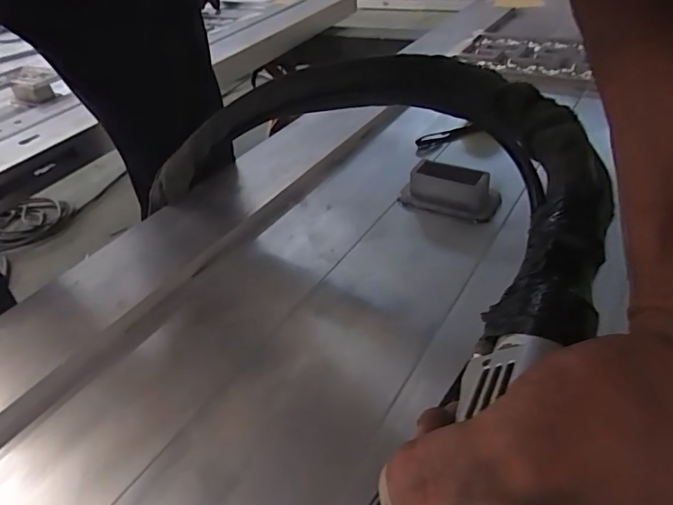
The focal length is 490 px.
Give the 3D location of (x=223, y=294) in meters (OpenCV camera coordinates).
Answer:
(-0.102, 0.038, 0.440)

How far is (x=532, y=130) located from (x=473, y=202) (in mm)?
170

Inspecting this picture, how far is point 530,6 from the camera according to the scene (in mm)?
921

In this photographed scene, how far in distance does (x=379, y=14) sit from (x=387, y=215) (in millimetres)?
2331

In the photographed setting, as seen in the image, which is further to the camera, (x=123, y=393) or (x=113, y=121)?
(x=113, y=121)

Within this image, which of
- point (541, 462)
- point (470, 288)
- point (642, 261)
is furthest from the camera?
point (470, 288)

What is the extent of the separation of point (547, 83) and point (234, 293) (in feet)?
1.873

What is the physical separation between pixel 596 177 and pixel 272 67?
1011 mm

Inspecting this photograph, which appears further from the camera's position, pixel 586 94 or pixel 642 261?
pixel 586 94

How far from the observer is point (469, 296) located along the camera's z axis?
15.49 inches

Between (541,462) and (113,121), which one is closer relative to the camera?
(541,462)

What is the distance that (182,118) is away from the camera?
1.861 feet

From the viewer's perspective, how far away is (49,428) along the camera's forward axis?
0.345 metres

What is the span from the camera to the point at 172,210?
20.18 inches

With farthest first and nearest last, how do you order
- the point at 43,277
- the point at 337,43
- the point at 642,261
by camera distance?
1. the point at 43,277
2. the point at 337,43
3. the point at 642,261

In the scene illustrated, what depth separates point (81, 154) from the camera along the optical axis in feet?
2.336

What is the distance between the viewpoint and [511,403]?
5.47 inches

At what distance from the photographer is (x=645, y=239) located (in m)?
0.181

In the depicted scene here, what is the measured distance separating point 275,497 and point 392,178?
354mm

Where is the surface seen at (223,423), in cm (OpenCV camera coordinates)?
(-7.7, 11.8, 33.4)

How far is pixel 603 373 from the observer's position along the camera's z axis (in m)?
0.136

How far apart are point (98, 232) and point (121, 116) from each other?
0.829m

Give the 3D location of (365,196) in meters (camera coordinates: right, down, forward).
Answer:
(0.031, -0.060, 0.525)
